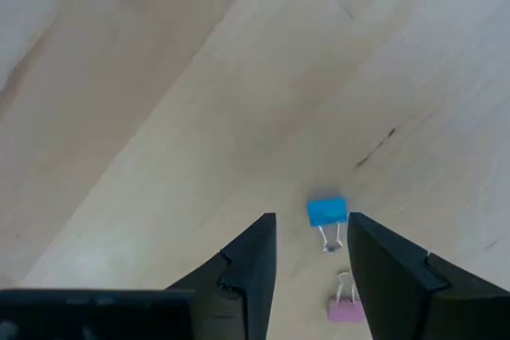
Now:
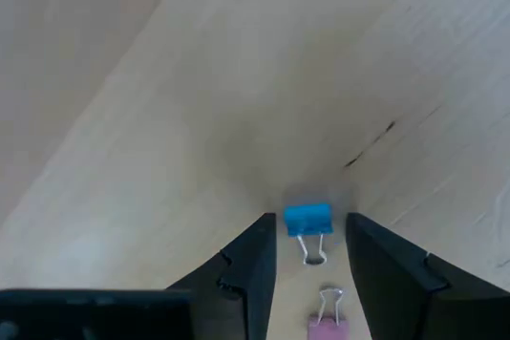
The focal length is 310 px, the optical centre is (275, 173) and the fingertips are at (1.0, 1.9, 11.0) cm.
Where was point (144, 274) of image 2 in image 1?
[180, 267]
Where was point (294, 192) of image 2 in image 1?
[313, 189]
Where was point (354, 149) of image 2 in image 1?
[362, 152]
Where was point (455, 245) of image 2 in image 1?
[447, 231]
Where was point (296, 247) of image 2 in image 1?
[317, 236]
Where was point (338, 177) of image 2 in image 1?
[350, 175]
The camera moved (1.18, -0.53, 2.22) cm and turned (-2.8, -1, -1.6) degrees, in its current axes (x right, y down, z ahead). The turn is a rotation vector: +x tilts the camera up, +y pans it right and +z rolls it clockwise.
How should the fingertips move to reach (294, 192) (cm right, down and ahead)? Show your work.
In image 1: (313, 189)
Lens distortion: small
With the camera's turn undone = (313, 189) rotated by (2.8, 1, 1.6) degrees = (318, 175)
Parallax in x = 318 − 294 = 24 px
Pixels from centre = 318 − 275 = 43 px
Depth = (focal length × move right − pixels from centre × move ahead) ÷ parallax = (310 × 1.18 − 43 × 2.22) ÷ 24 = (365.8 − 95.46) ÷ 24 = 270.34 ÷ 24 = 11.3 cm
Right of the camera = (x − centre x) × depth ÷ focal length = (294 − 275) × 11.3 ÷ 310 = 0.7 cm
Down from the camera = (y − centre y) × depth ÷ focal length = (192 − 173) × 11.3 ÷ 310 = 0.7 cm
From the fingertips = (right, down, depth) − fingertips = (0.7, 0.7, 11.3) − (1.0, 1.9, 11.0) = (-0.3, -1.2, 0.3) cm
Between the fingers? maybe
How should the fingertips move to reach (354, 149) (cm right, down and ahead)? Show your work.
In image 1: (362, 152)
Lens distortion: small
With the camera's turn undone = (362, 152) rotated by (2.8, 1, 1.6) degrees = (369, 139)
Parallax in x = 369 − 354 = 15 px
Pixels from centre = 369 − 275 = 94 px
Depth = (focal length × move right − pixels from centre × move ahead) ÷ parallax = (310 × 1.18 − 94 × 2.22) ÷ 15 = (365.8 − 208.68) ÷ 15 = 157.12 ÷ 15 = 10.5 cm
Right of the camera = (x − centre x) × depth ÷ focal length = (354 − 275) × 10.5 ÷ 310 = 2.7 cm
Down from the camera = (y − centre y) × depth ÷ focal length = (149 − 173) × 10.5 ÷ 310 = -0.8 cm
From the fingertips = (right, down, depth) − fingertips = (2.7, -0.8, 10.5) − (1.0, 1.9, 11.0) = (1.7, -2.7, -0.5) cm
Between the fingers? no
